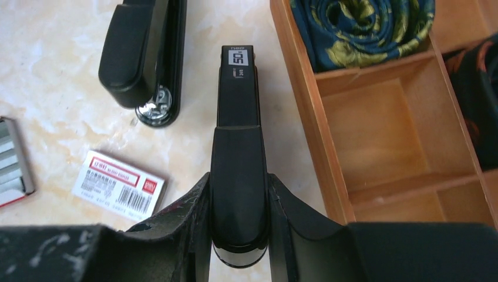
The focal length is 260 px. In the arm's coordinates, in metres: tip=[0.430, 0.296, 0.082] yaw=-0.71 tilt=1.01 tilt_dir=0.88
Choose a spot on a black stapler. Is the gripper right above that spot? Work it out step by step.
Black stapler: at (140, 67)
Going straight down, the gripper lands at: (242, 177)
Gap right in the picture ≈ -0.062 m
Gap up in the picture ≈ 0.064 m
Picture right, in the arm's axes = (cos(yaw), sin(yaw)) = (cos(-0.71), sin(-0.71)) = (0.758, -0.652)
Picture up, in the arm's axes = (-sin(yaw), cos(yaw)) = (0.652, 0.758)
Move = gap right × picture right + gap up × picture up = -0.062 × (0.758, -0.652) + 0.064 × (0.652, 0.758) = (-0.005, 0.089) m
Goal = tip + move = (0.430, 0.296) + (-0.005, 0.089) = (0.425, 0.385) m
Distance to move = √((-0.005)² + 0.089²) = 0.089 m
Lined up (within 0.02 m)? 0.089 ≥ 0.02, so no
